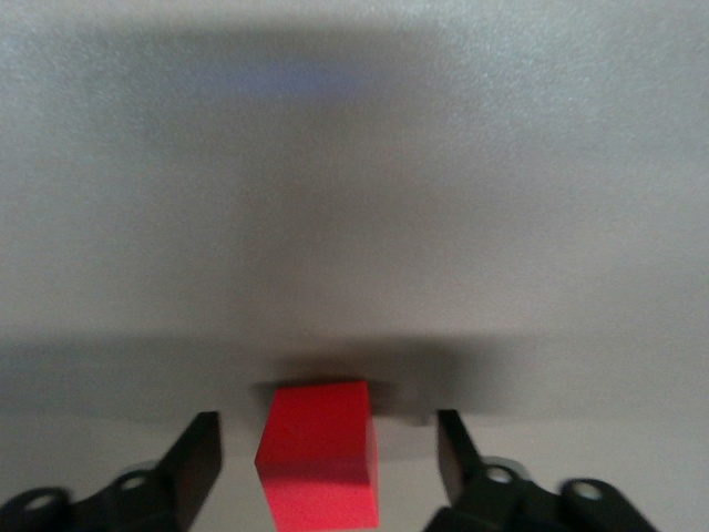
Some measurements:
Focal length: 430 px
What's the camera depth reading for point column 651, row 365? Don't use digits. Fourteen centimetres.
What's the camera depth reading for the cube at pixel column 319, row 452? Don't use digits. Thirteen centimetres.
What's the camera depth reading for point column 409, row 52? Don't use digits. Eleven centimetres.
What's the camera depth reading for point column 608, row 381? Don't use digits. Fifteen centimetres.
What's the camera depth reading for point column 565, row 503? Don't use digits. Ten centimetres.
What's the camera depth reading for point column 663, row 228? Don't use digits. Twelve centimetres.
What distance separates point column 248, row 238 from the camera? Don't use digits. Thirteen centimetres.
